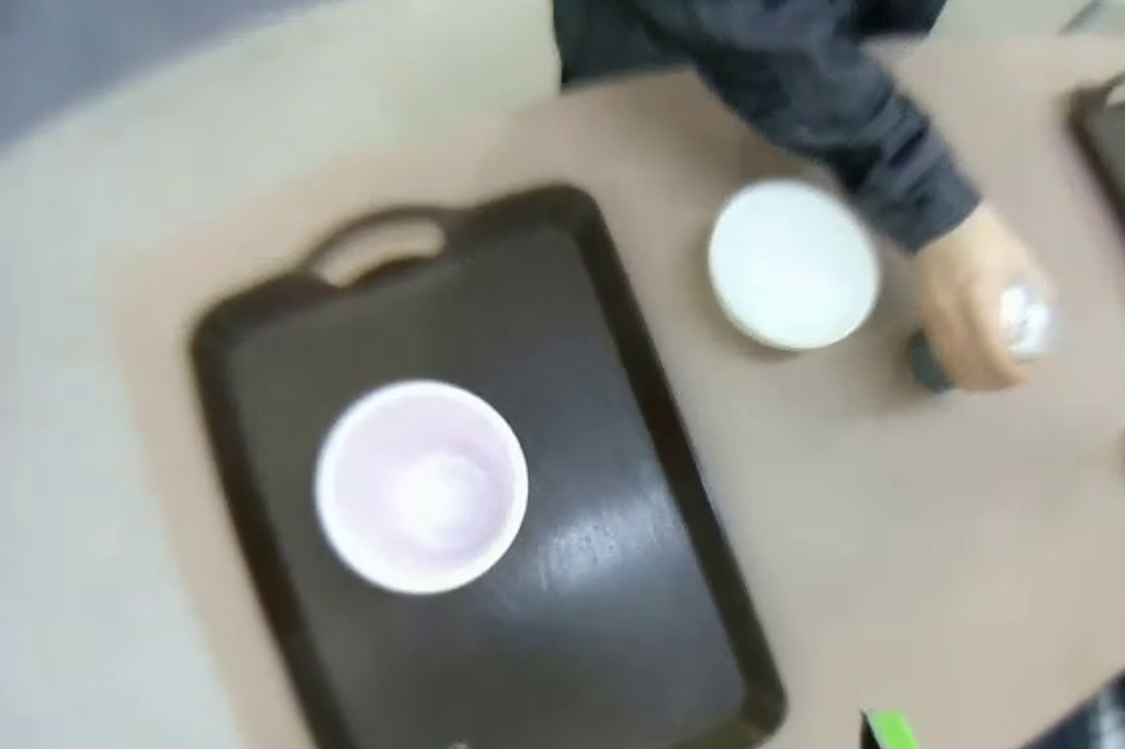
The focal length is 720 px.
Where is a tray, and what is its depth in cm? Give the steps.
Location: (600, 668)
Edges: (265, 611), (688, 450)
Apparent size = √((688 − 265)² + (611 − 450)²) = 453 px
Real size ≈ 29.0 cm
Depth = focal length × real size / apparent size = 720 × 29.0 / 453 = 46.1 cm
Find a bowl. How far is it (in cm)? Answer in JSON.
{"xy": [793, 263], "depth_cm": 44.7}
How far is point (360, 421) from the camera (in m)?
0.339
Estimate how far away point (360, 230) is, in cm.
43.6
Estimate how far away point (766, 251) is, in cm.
44.6
